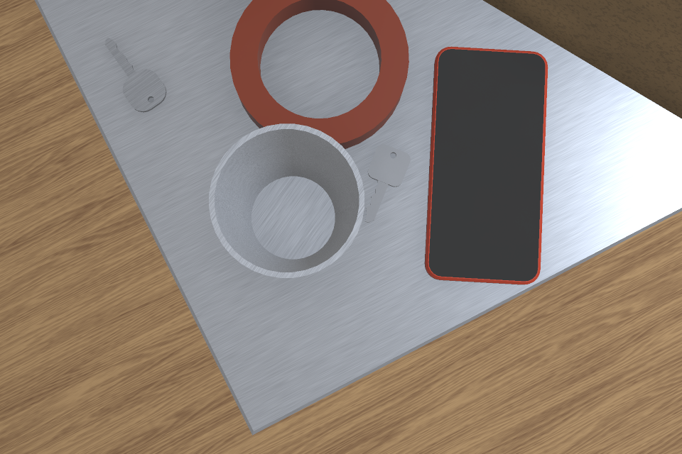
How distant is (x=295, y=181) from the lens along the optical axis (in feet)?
1.972

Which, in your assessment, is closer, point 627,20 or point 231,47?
point 627,20

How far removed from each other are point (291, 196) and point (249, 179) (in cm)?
4.3

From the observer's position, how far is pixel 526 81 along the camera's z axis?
604 millimetres

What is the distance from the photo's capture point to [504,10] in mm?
614

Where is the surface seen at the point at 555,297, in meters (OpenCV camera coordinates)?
(0.298, 0.098, 1.331)

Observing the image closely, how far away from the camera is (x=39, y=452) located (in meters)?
1.303

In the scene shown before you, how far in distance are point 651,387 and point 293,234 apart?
88.1cm

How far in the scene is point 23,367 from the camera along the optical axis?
1.314 metres

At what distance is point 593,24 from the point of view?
55.8 cm

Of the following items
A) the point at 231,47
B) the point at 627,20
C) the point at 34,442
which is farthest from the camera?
the point at 34,442

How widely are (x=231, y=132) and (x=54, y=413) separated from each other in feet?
2.732

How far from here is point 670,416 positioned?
131.7 cm

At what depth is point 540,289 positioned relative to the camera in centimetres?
133.2

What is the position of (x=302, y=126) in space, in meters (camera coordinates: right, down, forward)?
(-0.020, -0.054, 0.516)

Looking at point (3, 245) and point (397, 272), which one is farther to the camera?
point (3, 245)

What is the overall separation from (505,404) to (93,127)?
2.264 ft

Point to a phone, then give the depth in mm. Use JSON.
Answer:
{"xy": [486, 166], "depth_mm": 599}
